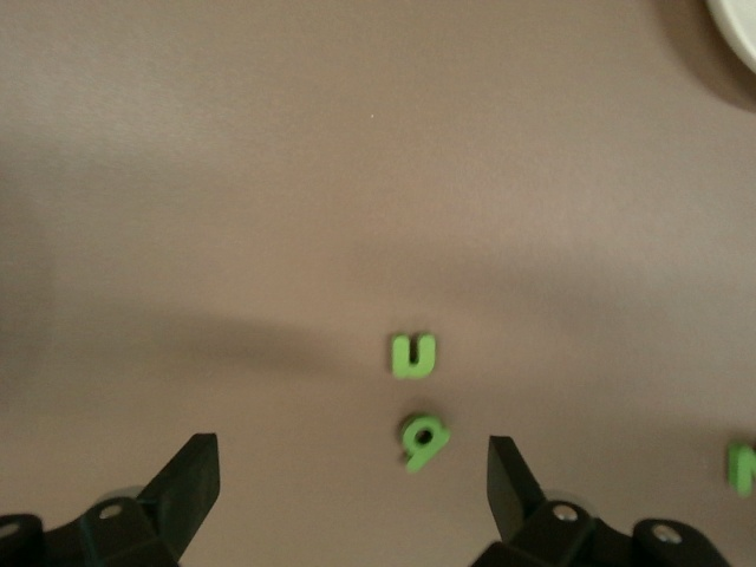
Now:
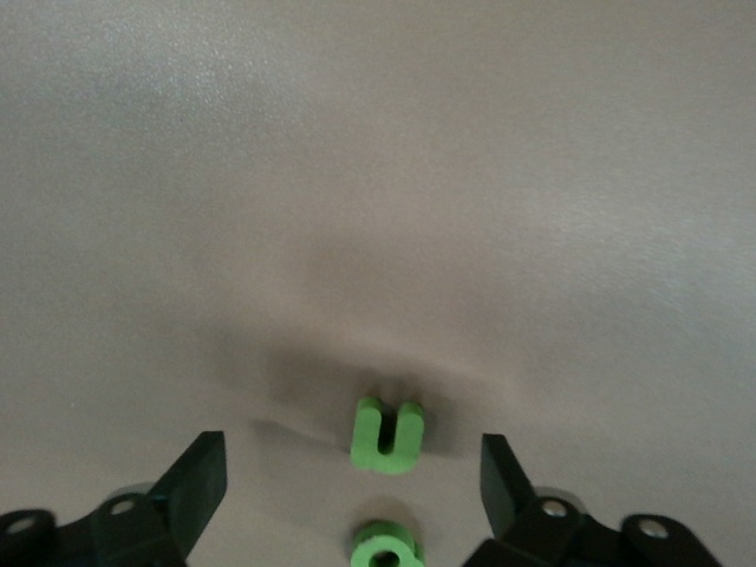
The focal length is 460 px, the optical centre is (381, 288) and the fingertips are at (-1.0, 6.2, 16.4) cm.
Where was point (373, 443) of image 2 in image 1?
[406, 358]
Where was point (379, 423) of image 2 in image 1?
[408, 345]
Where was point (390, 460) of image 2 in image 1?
[417, 368]
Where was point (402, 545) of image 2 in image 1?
[432, 423]
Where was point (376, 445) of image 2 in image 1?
[408, 360]
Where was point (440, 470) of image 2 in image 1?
[448, 373]
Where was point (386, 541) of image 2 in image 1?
[422, 423]
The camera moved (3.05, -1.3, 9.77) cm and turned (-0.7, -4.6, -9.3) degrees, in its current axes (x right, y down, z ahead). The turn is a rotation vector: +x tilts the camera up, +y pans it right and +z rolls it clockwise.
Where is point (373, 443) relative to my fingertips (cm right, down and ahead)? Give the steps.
In image 1: (406, 358)
Lens distortion: small
With the camera's turn undone = (406, 358) rotated by (0.7, 4.6, 9.3) degrees = (432, 359)
Shift in y = 359 − 443 = -84 px
Pixels from centre = 359 − 288 = 71 px
Depth = (focal length × move down − pixels from centre × move ahead) ÷ shift = (460 × (-1.3) − 71 × 9.77) ÷ (-84) = (-598 − 693.67) ÷ (-84) = -1291.67 ÷ (-84) = 15.4 cm
Right of the camera = (x − centre x) × depth ÷ focal length = (373 − 381) × 15.4 ÷ 460 = -0.3 cm
Down from the camera = (y − centre y) × depth ÷ focal length = (443 − 288) × 15.4 ÷ 460 = 5.2 cm
Offset = (right, down, depth) − fingertips = (-0.3, 5.2, 15.4) − (-1.0, 6.2, 16.4) = (0.7, -1.0, -1.0) cm
If I closed now, would that point be between the fingertips? maybe
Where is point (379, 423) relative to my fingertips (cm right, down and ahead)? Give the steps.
In image 1: (408, 345)
Lens distortion: small
With the camera's turn undone = (408, 345) rotated by (0.7, 4.6, 9.3) degrees = (436, 346)
Shift in y = 346 − 423 = -77 px
Pixels from centre = 346 − 288 = 58 px
Depth = (focal length × move down − pixels from centre × move ahead) ÷ shift = (460 × (-1.3) − 58 × 9.77) ÷ (-77) = (-598 − 566.66) ÷ (-77) = -1164.66 ÷ (-77) = 15.1 cm
Right of the camera = (x − centre x) × depth ÷ focal length = (379 − 381) × 15.1 ÷ 460 = -0.1 cm
Down from the camera = (y − centre y) × depth ÷ focal length = (423 − 288) × 15.1 ÷ 460 = 4.4 cm
Offset = (right, down, depth) − fingertips = (-0.1, 4.4, 15.1) − (-1.0, 6.2, 16.4) = (0.9, -1.8, -1.3) cm
If I closed now, would that point be between the fingertips? no
